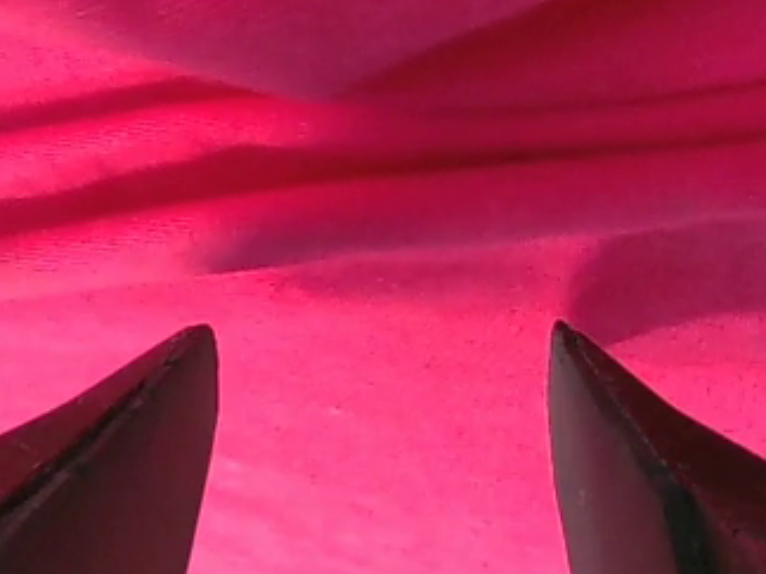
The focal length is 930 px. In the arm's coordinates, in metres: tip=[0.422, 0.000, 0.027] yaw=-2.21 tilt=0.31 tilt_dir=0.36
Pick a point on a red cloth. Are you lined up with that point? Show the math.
Red cloth: pixel (400, 17)
Going straight down, the gripper lands at: (388, 320)
Gap right in the image ≈ 0.004 m
Gap up in the image ≈ 0.059 m
Image right, in the arm's axes = (cos(yaw), sin(yaw)) = (cos(-2.21), sin(-2.21)) = (-0.597, -0.803)
Image up, in the arm's axes = (-sin(yaw), cos(yaw)) = (0.803, -0.597)
Move = gap right * image right + gap up * image up = 0.004 * (-0.597, -0.803) + 0.059 * (0.803, -0.597) = (0.045, -0.038) m
New position = tip + move = (0.422, 0.000) + (0.045, -0.038) = (0.467, -0.038) m
Length of the move = sqrt(0.045^2 + (-0.038)^2) = 0.059 m
Lined up (within 0.02 m)? 0.059 >= 0.02, so no
